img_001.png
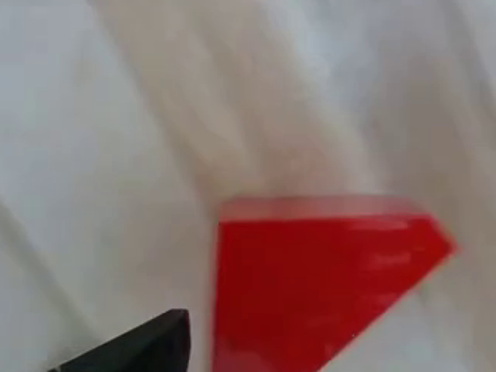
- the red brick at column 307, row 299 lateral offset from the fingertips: Left 1.0 centimetres
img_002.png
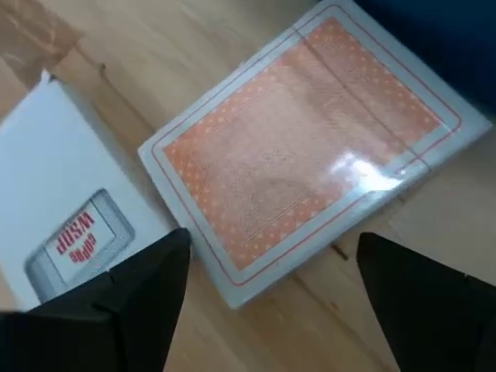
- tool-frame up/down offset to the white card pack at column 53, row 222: Up 1.0 centimetres
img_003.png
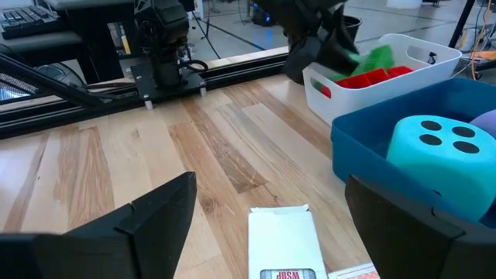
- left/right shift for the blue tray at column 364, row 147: Right 10.1 centimetres
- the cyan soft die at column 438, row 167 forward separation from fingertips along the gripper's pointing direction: 8.9 centimetres
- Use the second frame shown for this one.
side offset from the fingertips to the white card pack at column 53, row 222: Left 6.9 centimetres
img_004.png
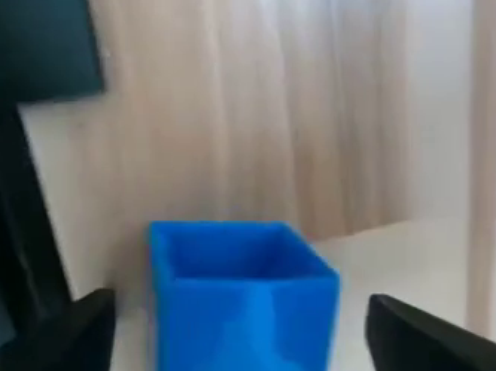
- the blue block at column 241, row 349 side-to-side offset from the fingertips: Left 0.3 centimetres
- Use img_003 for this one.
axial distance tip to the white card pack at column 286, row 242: 7.7 centimetres
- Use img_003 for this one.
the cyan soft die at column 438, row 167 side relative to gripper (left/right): Right
